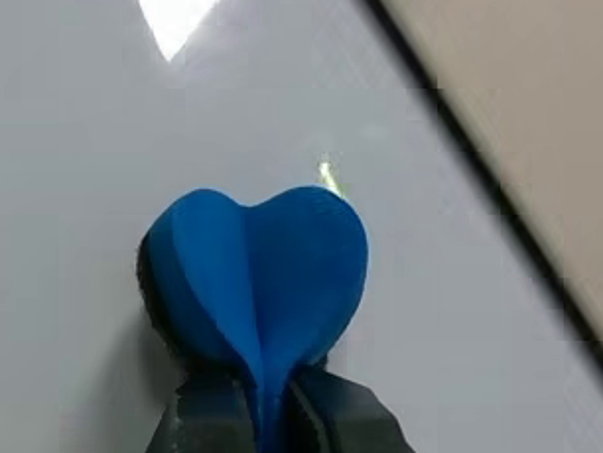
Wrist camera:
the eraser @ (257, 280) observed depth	107 mm.
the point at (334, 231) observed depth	112 mm.
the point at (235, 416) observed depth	77 mm.
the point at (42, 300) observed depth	110 mm.
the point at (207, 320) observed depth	97 mm.
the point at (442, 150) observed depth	132 mm.
